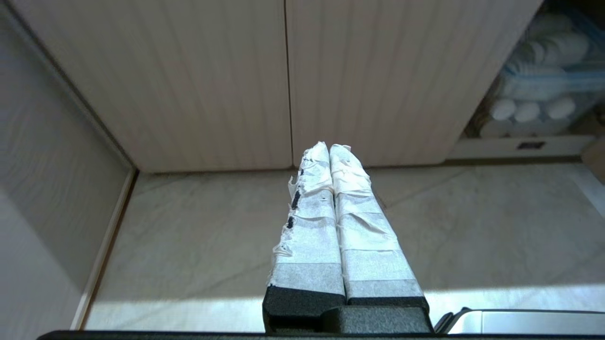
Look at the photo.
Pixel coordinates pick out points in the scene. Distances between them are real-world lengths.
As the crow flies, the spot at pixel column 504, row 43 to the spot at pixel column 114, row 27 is 27 in.
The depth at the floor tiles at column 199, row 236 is 32 in.
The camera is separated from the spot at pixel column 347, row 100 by 26 in.
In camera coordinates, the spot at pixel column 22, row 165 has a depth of 22 in.
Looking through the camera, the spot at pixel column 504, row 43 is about 22 in away.
